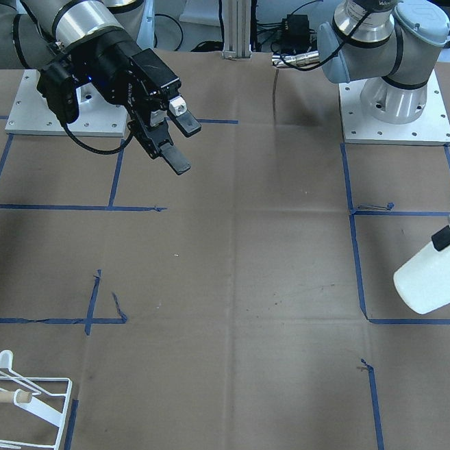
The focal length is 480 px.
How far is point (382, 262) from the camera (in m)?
0.934
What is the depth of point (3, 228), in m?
0.926
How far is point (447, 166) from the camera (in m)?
1.057
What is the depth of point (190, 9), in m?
2.340
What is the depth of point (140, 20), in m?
0.916
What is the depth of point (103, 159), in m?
1.026
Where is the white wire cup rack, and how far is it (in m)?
(32, 432), 0.745 m
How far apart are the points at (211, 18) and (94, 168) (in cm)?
158.7
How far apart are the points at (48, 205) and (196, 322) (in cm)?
39.3
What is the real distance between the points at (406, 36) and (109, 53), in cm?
61.1
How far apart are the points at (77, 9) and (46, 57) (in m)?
0.145
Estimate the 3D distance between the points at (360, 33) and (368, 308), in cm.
50.5
